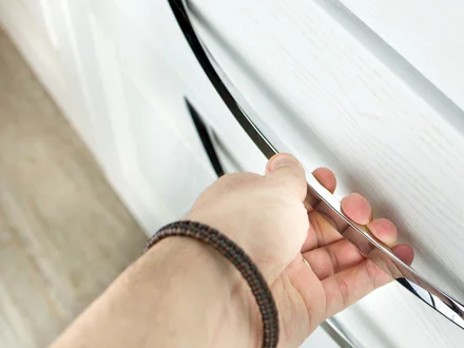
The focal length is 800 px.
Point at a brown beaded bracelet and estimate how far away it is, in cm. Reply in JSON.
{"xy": [248, 275], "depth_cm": 35.9}
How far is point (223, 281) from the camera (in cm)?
36.1
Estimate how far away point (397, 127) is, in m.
0.33
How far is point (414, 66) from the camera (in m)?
0.31
